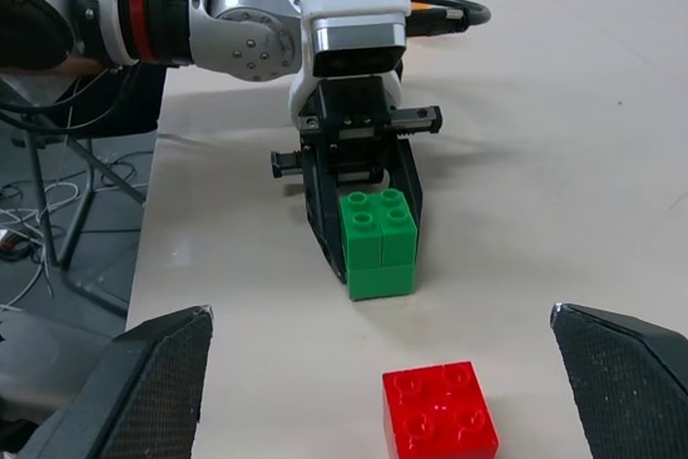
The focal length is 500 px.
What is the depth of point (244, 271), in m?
0.252
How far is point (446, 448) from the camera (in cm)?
14.3
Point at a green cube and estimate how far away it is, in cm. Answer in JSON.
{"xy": [362, 237], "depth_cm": 20.5}
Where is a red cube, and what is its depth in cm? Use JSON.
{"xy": [437, 423], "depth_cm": 14.8}
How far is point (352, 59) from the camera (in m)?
0.218
